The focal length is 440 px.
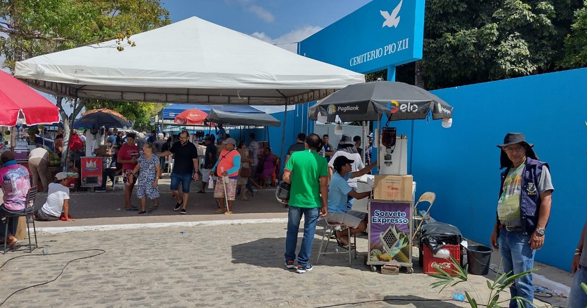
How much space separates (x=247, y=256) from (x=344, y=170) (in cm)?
194

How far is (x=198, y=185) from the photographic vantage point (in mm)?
15185

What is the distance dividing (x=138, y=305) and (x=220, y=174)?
5.03 m

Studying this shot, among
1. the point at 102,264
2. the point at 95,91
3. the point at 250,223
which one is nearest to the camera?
the point at 102,264

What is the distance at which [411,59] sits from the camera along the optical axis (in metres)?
9.57

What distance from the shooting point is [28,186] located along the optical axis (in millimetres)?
6711

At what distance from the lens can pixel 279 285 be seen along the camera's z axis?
212 inches

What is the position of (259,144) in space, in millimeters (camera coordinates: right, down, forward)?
(-1173, -332, 15054)

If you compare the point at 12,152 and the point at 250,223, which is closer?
the point at 12,152

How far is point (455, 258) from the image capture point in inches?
232

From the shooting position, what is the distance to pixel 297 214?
5873 millimetres

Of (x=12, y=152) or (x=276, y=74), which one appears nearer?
(x=12, y=152)

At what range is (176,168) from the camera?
962 cm

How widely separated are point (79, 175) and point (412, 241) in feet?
33.8

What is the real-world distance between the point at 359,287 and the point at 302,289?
722mm

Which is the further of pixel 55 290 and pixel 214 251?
pixel 214 251

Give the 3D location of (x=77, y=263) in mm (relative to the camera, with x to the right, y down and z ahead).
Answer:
(-2954, 1505, 6036)

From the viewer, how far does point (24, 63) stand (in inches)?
321

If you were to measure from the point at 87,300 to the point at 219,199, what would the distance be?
5.41 metres

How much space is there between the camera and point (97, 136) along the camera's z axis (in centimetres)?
1587

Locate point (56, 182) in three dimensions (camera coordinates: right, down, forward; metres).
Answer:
(-4.56, 0.55, 8.51)

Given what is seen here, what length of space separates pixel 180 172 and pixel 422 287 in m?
5.98

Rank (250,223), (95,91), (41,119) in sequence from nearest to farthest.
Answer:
(41,119)
(250,223)
(95,91)
